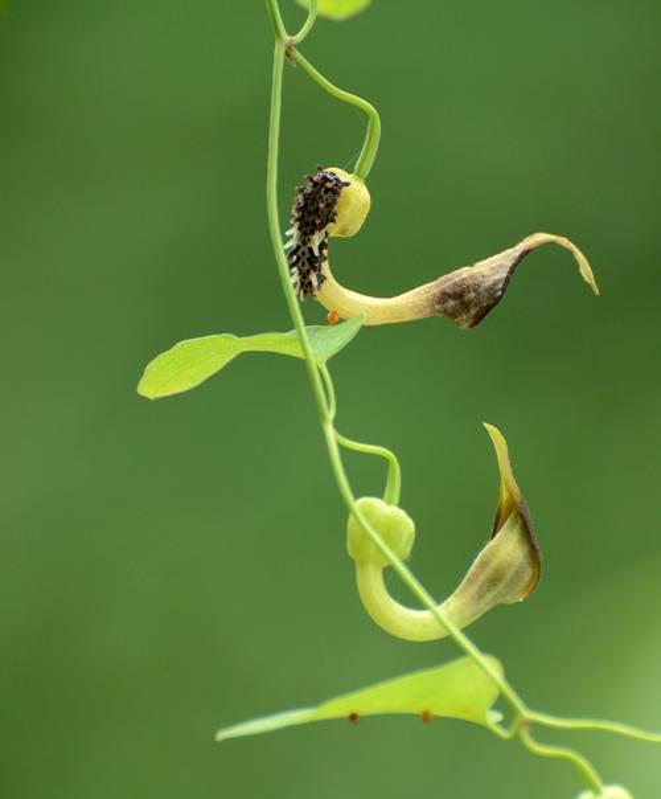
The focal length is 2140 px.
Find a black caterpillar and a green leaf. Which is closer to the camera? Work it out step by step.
Black caterpillar: at (312, 230), depth ≈ 30.0 cm
Green leaf: at (395, 697), depth ≈ 25.1 cm
Compare the depths: 25.1 < 30.0
Closer to the camera: green leaf
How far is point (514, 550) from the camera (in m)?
0.293
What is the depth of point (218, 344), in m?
0.302
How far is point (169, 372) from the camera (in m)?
0.308
